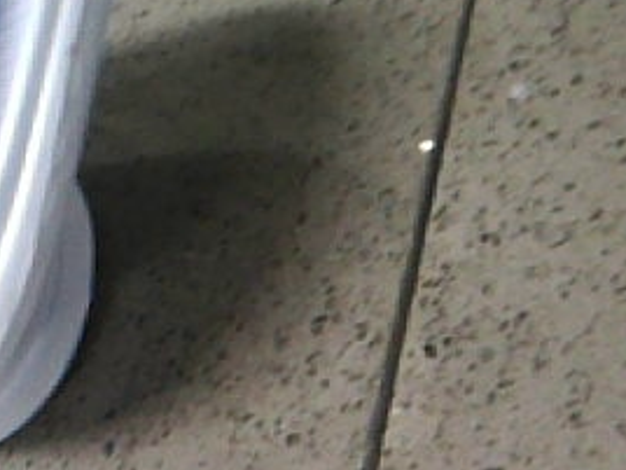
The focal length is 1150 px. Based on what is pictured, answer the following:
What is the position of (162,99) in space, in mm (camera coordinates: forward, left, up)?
(282, 37, 33)

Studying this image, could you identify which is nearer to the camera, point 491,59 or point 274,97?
point 491,59

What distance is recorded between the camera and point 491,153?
232mm

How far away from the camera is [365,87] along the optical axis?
25.4cm

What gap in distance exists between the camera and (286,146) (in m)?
0.258

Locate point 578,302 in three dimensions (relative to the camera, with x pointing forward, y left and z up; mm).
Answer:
(211, -47, -12)

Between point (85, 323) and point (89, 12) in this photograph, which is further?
point (85, 323)

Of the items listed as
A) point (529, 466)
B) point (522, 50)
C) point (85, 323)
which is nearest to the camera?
point (529, 466)

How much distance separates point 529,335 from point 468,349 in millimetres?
12

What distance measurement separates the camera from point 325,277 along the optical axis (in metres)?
0.239

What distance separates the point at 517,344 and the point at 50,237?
0.285ft

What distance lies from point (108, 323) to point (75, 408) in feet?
0.068

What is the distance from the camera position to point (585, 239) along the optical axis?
21.5 centimetres

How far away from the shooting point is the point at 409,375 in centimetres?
22.1

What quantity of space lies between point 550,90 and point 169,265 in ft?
0.299

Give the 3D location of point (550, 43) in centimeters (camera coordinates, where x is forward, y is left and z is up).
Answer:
(23.6, -4.7, 3.8)

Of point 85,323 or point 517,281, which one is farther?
point 85,323

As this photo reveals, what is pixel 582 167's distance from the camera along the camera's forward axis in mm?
222

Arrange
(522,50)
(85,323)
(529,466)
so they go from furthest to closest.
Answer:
(85,323) → (522,50) → (529,466)

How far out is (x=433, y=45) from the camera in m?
0.250

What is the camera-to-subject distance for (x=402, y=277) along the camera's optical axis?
0.230 metres

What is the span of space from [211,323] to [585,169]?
0.084 m

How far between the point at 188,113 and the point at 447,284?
8.5 centimetres
